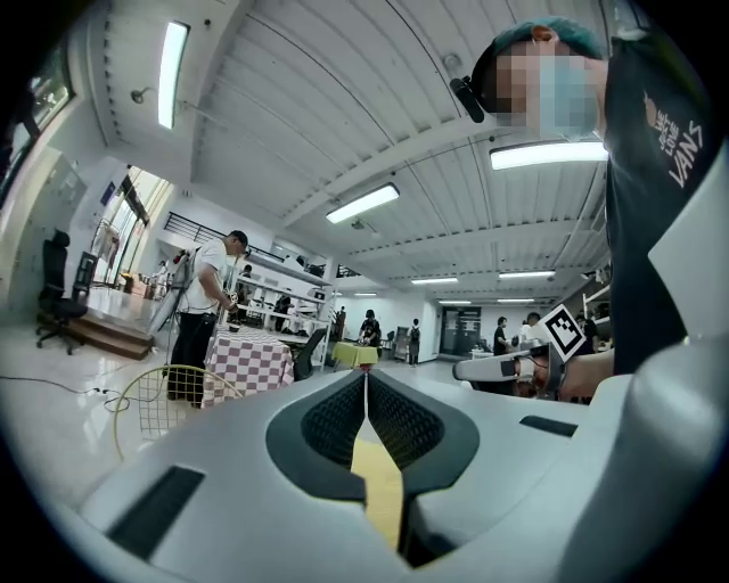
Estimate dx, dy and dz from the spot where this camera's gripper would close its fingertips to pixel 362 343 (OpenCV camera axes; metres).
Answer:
(-0.104, 1.255, 3.882)

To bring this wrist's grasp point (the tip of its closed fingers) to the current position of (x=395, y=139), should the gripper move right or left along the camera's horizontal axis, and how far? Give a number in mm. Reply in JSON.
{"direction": "right", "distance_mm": 310}

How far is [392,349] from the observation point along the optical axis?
233.75 inches

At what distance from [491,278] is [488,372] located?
5.382 m

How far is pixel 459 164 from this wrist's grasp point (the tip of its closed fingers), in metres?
2.444

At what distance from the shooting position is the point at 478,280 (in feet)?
15.157

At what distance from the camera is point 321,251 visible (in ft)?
14.051

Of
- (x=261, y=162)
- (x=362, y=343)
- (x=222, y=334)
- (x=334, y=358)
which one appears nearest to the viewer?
(x=222, y=334)

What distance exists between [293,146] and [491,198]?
2792mm

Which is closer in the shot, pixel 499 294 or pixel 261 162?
pixel 261 162

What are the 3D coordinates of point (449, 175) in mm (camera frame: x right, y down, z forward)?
(1060, -1453, 1859)

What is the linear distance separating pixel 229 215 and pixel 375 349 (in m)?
8.234

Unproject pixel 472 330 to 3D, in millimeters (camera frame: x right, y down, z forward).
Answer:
(3999, 1607, 5857)

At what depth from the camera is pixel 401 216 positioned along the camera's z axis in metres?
2.901

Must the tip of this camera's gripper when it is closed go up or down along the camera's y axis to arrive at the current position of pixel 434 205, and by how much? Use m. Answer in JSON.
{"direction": "up", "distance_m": 1.358}

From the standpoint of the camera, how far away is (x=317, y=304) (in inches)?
159.80

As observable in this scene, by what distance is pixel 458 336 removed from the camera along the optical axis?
19.832ft

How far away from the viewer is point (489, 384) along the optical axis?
0.660 ft

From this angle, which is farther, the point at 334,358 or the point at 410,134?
the point at 334,358

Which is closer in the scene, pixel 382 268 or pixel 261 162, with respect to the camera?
pixel 261 162

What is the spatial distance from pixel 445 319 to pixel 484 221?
467.6 centimetres

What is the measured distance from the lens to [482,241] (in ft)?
9.126

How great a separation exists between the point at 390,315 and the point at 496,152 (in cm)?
542.9

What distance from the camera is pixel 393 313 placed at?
599.1 centimetres

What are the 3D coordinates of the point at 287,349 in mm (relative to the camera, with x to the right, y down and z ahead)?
(-710, 543, 1419)

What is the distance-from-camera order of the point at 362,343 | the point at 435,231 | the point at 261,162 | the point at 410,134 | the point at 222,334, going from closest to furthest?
the point at 222,334 < the point at 410,134 < the point at 261,162 < the point at 435,231 < the point at 362,343

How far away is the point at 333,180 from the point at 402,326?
192.96 inches
